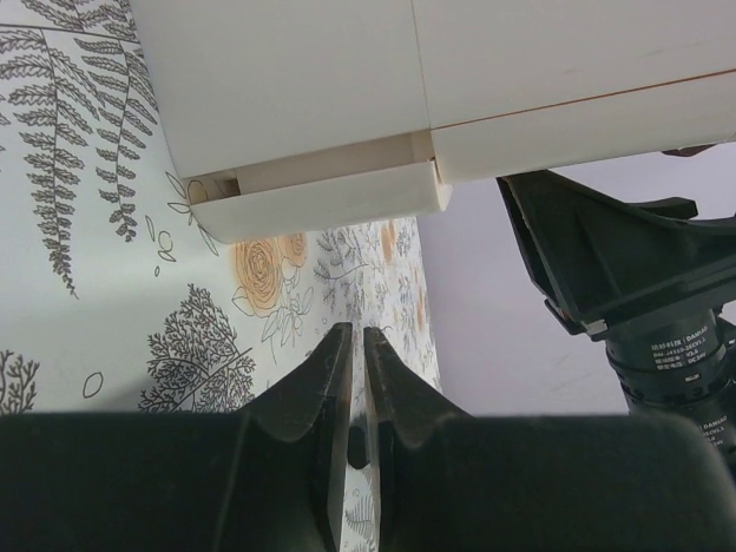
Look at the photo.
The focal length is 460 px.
For this image, determine the depth of the point at (582, 158). Say it as you would aloud.
thirteen centimetres
Estimate how far the point at (582, 158) lies from the point at (207, 31) in the physical scene. Say it as you would aloud.
eleven centimetres
Compute the depth of the point at (195, 83) in camera coordinates. Say it as you would aloud.
thirteen centimetres
which is nearer, the point at (361, 307) or the point at (406, 273)
the point at (361, 307)
Quick one: depth of the point at (207, 31)? Say it as you would aloud.
thirteen centimetres
